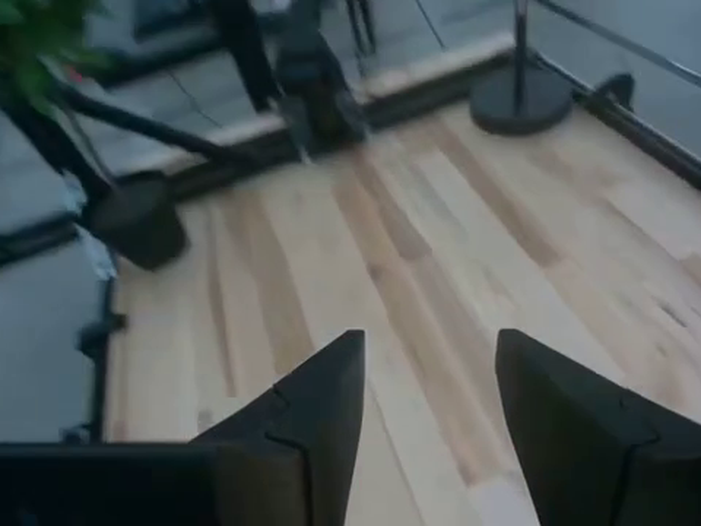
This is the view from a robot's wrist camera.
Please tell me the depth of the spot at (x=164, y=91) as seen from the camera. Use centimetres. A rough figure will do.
114
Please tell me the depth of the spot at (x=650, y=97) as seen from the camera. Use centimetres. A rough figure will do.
214
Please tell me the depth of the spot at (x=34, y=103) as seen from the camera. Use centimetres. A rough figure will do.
50
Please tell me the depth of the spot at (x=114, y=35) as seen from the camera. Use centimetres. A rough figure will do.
115
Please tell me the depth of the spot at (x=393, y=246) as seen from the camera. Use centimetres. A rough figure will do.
59
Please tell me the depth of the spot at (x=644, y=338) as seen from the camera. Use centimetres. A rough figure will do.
43
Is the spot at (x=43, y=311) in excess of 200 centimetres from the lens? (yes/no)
No
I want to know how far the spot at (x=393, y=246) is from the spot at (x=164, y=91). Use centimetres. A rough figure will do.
83
